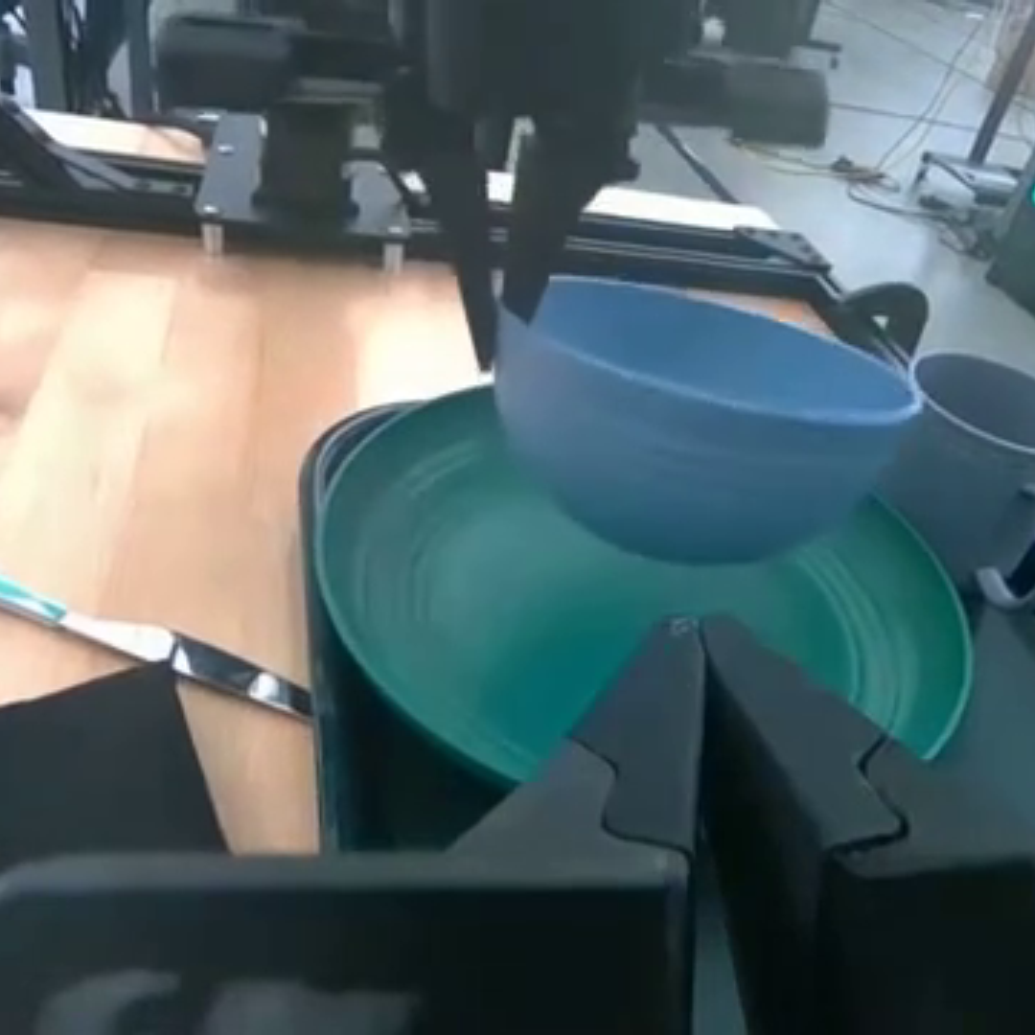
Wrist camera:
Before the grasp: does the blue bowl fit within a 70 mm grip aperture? No
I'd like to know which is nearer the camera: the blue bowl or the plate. The blue bowl, by the look of it.
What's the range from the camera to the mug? I'd say 405 mm.
